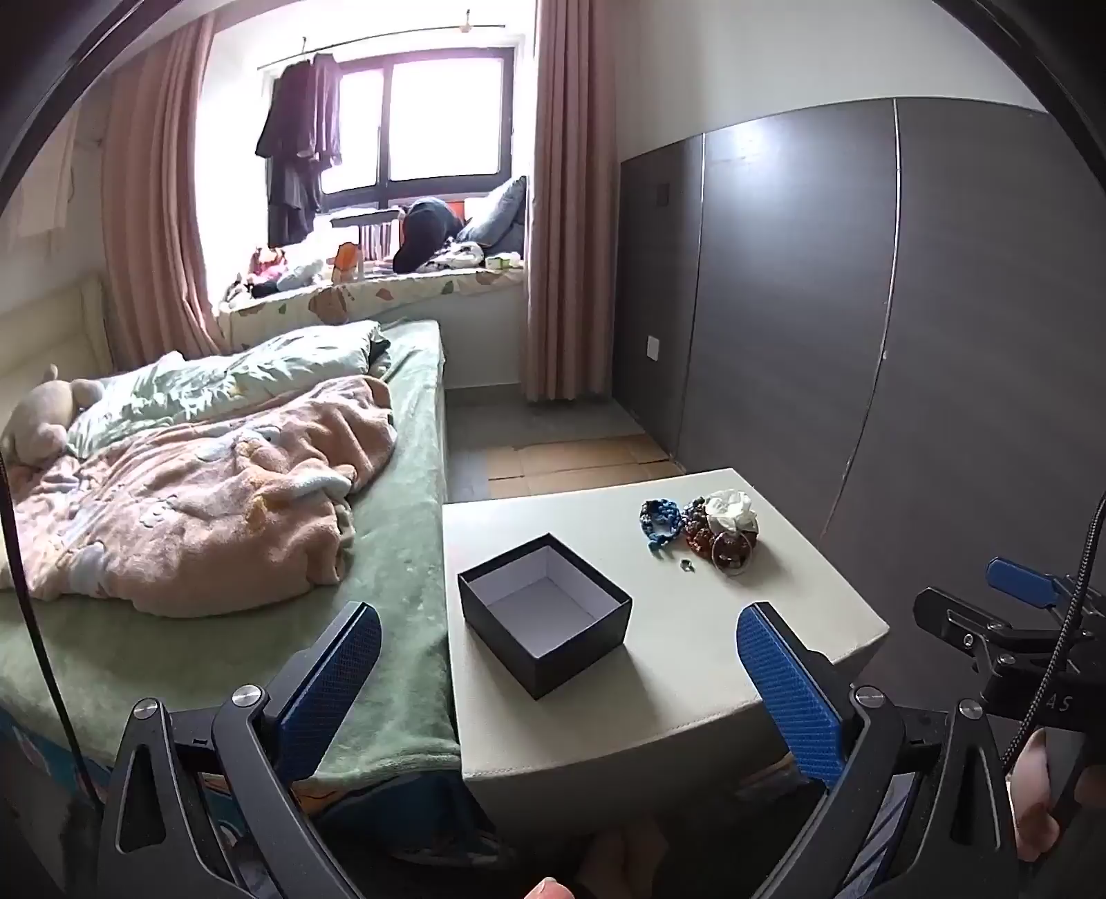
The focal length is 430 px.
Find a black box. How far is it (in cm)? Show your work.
Location: (543, 610)
Opposite edges: (487, 645), (596, 570)
Apparent span = sqrt((596 - 487)^2 + (645 - 570)^2) = 132 px
Real span ≈ 11.6 cm
Depth = focal length * real span / apparent span = 430 * 11.6 / 132 = 37.8 cm
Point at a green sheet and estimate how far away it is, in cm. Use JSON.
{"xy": [393, 525], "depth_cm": 50.2}
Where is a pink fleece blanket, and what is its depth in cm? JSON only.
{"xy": [213, 516], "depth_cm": 37.4}
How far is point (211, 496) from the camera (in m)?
0.402
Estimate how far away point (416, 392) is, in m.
0.913
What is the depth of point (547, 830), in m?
0.385
